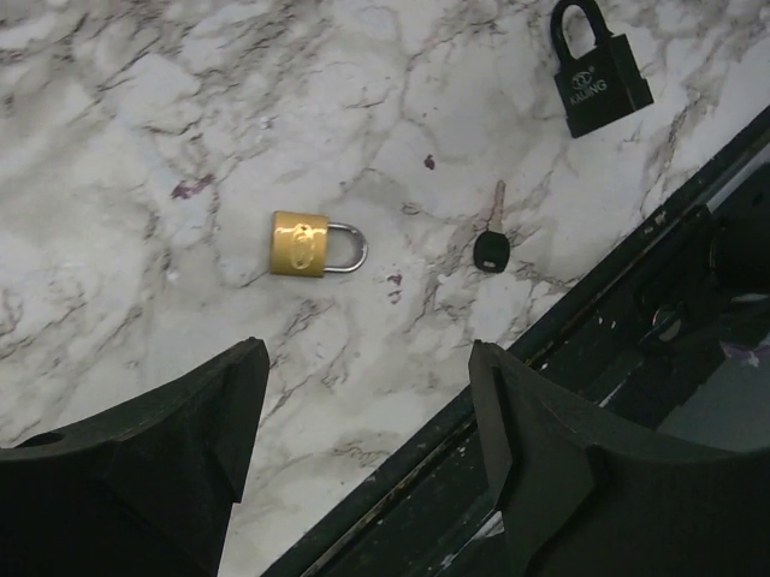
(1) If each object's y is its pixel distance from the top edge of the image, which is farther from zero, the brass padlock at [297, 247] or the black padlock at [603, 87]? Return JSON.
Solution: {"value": "the brass padlock"}
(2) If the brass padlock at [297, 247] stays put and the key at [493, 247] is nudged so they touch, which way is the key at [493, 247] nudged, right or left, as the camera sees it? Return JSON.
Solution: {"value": "left"}
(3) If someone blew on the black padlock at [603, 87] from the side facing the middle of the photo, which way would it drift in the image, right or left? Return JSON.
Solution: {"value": "right"}
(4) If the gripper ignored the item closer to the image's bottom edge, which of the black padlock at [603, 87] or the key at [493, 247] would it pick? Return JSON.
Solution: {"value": "the black padlock"}
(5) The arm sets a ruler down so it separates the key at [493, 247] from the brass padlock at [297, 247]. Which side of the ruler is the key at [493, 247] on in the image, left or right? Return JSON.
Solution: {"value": "right"}
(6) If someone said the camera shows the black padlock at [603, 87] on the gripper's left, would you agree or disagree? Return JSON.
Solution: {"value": "disagree"}
